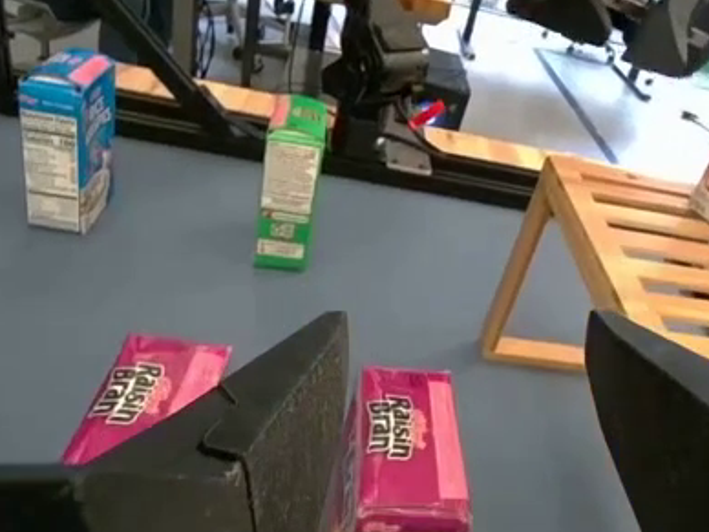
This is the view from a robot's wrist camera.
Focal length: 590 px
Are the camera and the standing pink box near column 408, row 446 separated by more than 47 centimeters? No.
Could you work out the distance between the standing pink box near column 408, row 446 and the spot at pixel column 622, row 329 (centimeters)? 14.1 centimeters.
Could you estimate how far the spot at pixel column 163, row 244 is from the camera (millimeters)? 499 millimeters.
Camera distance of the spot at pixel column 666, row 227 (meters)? 0.310 meters.
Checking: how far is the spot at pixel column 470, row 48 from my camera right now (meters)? 4.005 meters.
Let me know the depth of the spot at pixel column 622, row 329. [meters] 0.093 meters.
